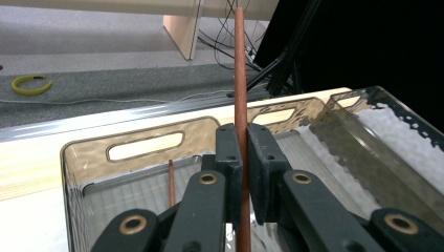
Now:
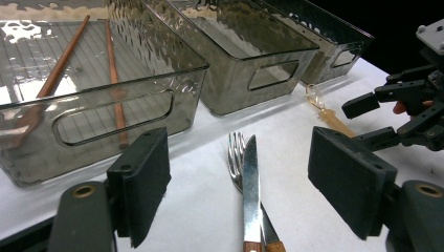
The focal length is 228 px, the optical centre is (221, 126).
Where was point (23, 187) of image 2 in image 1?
out of view
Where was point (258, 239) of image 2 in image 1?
out of view
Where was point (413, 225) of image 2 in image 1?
on the gripper
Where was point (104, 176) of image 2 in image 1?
out of view
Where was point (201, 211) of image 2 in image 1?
out of view
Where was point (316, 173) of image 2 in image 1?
on the gripper
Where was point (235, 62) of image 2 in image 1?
out of view
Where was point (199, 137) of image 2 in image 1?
out of view
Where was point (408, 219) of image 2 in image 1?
on the gripper
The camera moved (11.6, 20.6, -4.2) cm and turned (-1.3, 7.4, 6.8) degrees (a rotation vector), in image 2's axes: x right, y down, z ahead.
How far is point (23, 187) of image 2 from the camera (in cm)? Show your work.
In image 1: out of view, so can't triangulate
Depth by eye ~ 15.9 cm
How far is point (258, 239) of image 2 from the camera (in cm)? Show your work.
In image 1: out of view, so can't triangulate
Depth by eye ~ 16.8 cm
